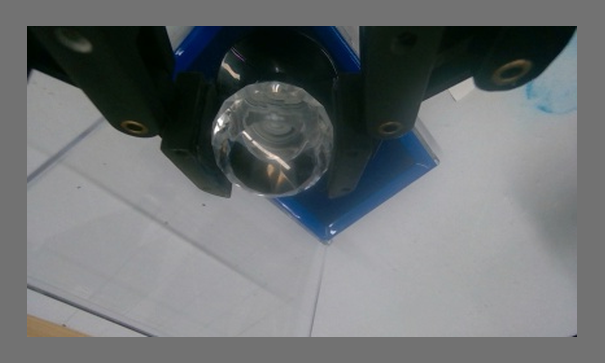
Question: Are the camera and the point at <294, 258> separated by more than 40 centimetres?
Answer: nope

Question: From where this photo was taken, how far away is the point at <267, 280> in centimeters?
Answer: Its depth is about 22.4 centimetres.

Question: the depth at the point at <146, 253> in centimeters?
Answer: Its depth is about 20.0 centimetres.

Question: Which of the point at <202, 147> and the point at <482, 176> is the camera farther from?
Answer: The point at <482, 176> lies farther out.

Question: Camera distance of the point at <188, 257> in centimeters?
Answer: About 20.5 centimetres.

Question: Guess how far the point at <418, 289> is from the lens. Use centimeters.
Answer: Maybe 24.4 centimetres.

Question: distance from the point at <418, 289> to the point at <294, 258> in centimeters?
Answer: They're about 11.6 centimetres apart.

